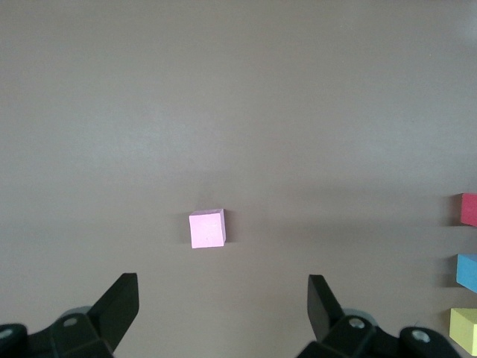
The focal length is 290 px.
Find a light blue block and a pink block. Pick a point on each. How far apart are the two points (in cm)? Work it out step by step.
Light blue block: at (466, 261), depth: about 56.3 cm
Pink block: at (207, 223), depth: about 53.5 cm
Offset in the image plane: about 51.1 cm
Depth offset = 56.3 - 53.5 = 2.8 cm
Straight-line distance = sqrt(offset in the image plane^2 + depth offset^2) = sqrt(51.1^2 + 2.8^2) = 51.2 cm
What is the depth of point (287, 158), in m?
0.583
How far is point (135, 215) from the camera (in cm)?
59.7
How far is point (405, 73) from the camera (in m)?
0.567
